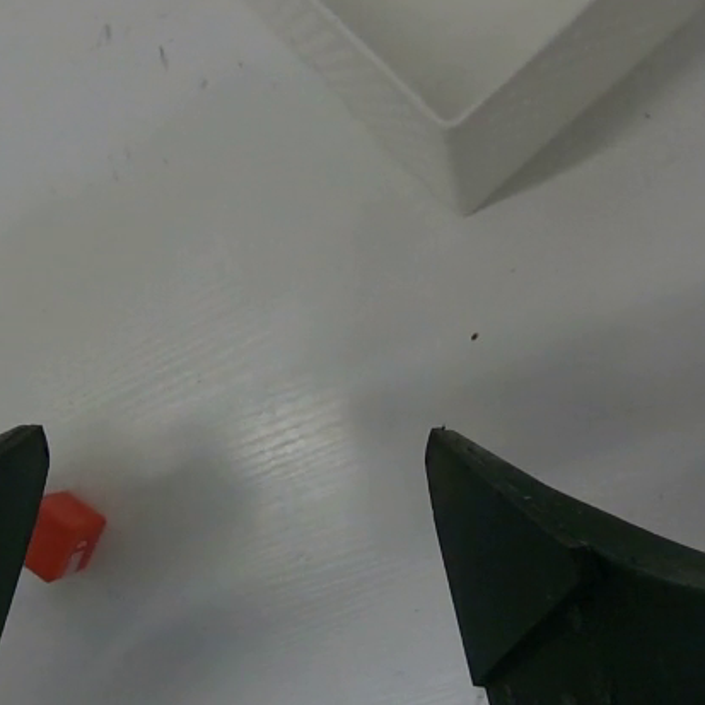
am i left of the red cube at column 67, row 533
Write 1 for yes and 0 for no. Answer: 0
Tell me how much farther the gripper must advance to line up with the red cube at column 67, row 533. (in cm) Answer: 5.3 centimeters
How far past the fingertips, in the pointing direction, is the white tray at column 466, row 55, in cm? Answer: 20.2 centimeters
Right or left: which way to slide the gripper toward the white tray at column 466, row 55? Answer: Right
